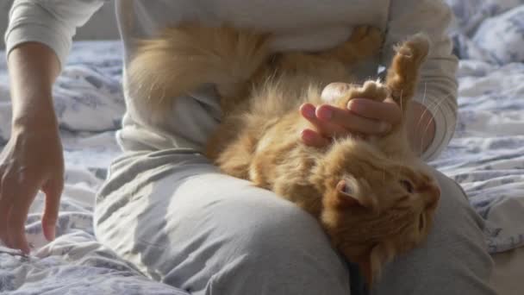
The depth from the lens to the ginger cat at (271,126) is 127.3 cm.
